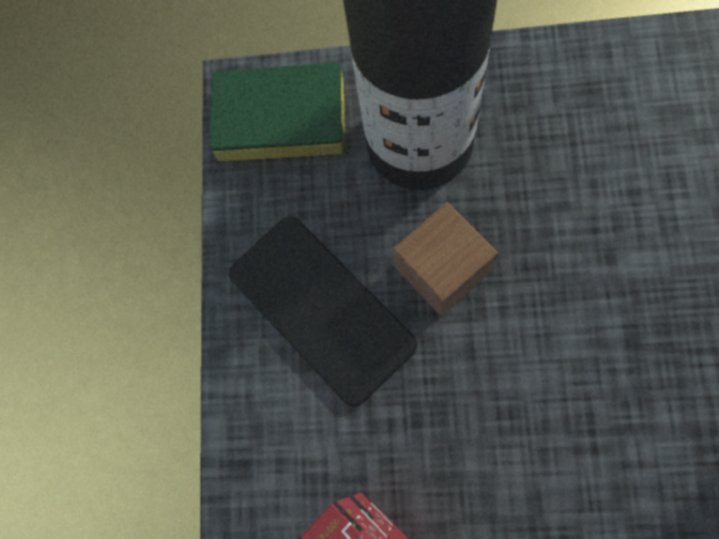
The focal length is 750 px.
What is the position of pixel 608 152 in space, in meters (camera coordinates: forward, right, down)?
(0.609, 0.198, -0.093)

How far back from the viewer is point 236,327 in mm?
595

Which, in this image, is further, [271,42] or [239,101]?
[271,42]

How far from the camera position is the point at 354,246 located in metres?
0.605

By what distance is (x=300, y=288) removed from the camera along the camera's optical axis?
1.938 feet

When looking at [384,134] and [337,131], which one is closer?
[384,134]

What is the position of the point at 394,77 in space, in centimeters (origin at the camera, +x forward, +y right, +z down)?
(44.3, 2.0, -11.3)

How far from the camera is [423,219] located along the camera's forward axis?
0.606 meters

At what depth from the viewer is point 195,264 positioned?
4.131 ft

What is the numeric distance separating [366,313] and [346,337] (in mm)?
24

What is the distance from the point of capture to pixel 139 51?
4.512ft

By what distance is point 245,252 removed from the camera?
1.978 feet

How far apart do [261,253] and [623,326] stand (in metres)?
0.283

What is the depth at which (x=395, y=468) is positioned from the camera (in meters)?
0.558

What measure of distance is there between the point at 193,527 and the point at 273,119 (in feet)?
2.541

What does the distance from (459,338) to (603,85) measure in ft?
0.794

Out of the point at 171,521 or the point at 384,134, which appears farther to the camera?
the point at 171,521

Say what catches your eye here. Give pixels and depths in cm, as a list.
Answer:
- sponge (277, 112): 61.0 cm
- cube (444, 258): 54.1 cm
- phone (323, 311): 58.4 cm
